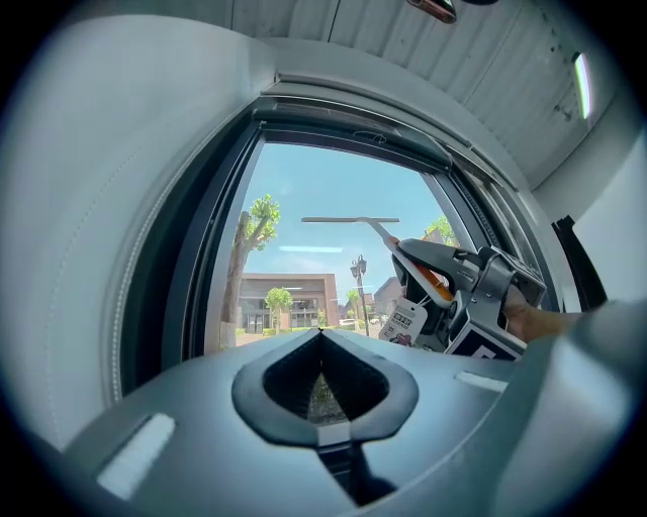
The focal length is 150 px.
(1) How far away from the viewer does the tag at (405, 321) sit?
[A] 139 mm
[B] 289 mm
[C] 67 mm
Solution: [A] 139 mm
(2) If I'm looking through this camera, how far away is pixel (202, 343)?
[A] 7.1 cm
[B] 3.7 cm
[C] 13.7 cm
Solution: [C] 13.7 cm
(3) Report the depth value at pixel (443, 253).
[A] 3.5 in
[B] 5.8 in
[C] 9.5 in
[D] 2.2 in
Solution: [B] 5.8 in
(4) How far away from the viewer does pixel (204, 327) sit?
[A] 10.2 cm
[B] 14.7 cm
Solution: [B] 14.7 cm
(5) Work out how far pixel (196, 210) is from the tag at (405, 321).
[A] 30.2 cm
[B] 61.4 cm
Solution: [A] 30.2 cm
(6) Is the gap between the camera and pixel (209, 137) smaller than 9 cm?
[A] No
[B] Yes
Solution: [A] No
